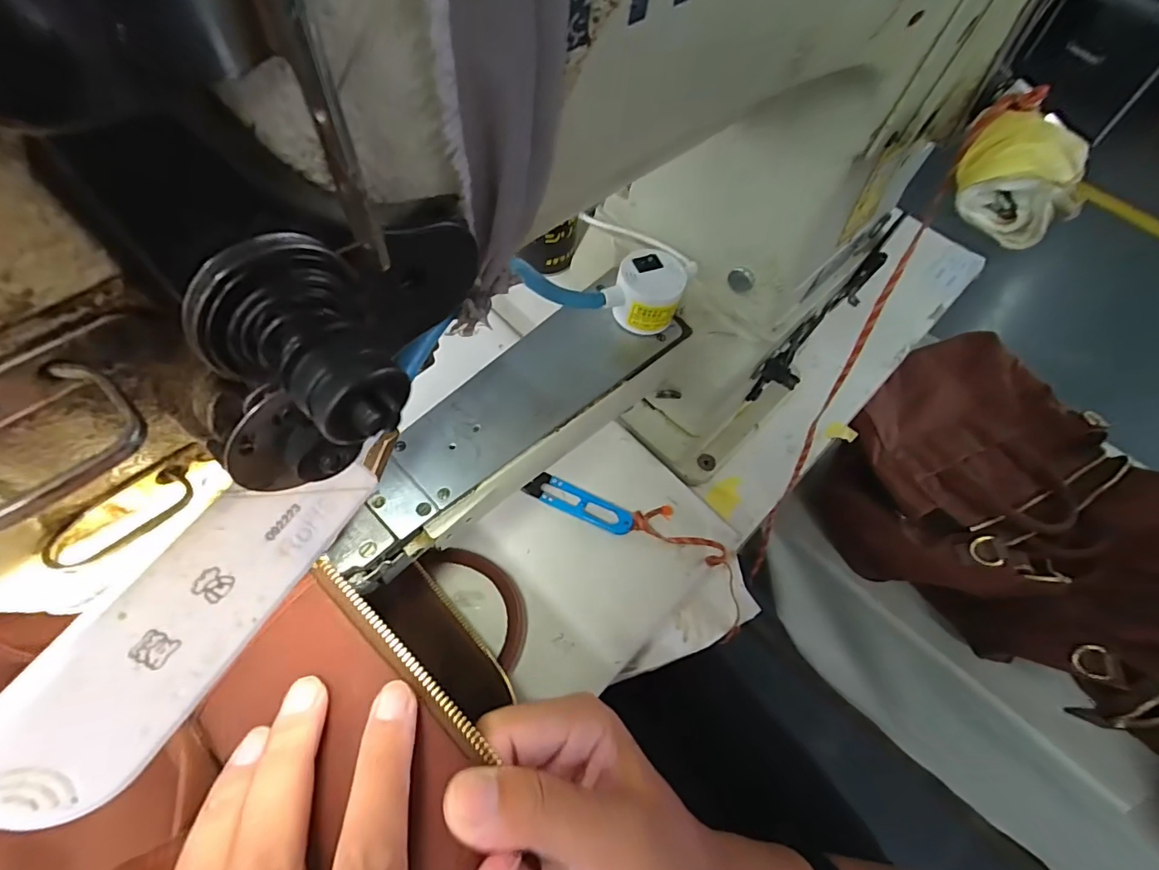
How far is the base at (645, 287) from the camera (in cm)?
28.0
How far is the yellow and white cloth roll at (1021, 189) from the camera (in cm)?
18.7
